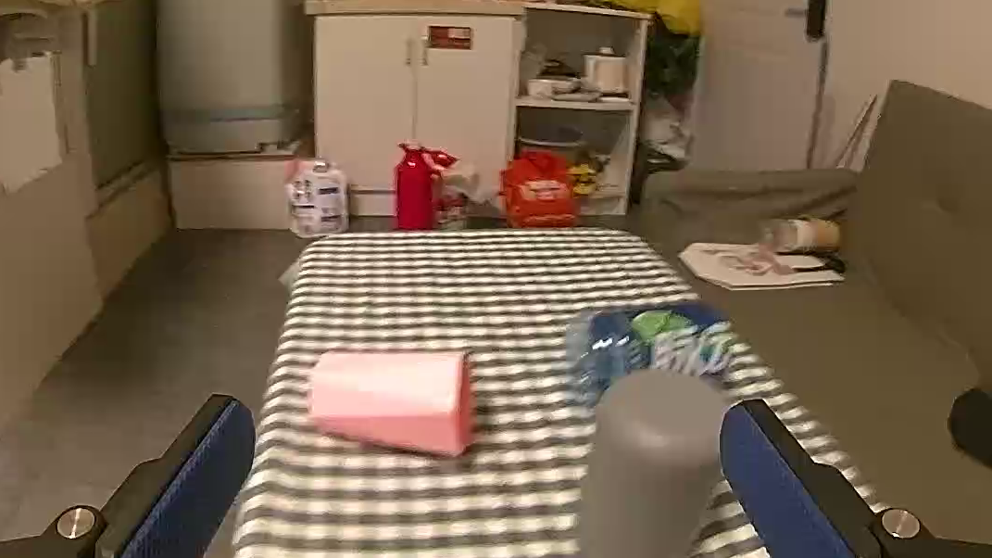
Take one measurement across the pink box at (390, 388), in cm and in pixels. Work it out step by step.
Physical span ≈ 5.9 cm
Edge pixels: (390, 351), (390, 446)
Apparent span = 446 - 351 = 95 px
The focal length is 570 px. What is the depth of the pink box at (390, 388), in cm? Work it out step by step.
Depth = focal length * physical span / apparent span = 570 * 5.9 / 95 = 35.4 cm
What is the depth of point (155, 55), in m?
1.73
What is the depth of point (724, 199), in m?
1.19
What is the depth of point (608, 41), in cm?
216.6
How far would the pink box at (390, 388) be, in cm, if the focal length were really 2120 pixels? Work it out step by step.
Depth = focal length * physical span / apparent span = 2120 * 5.9 / 95 = 131.7 cm
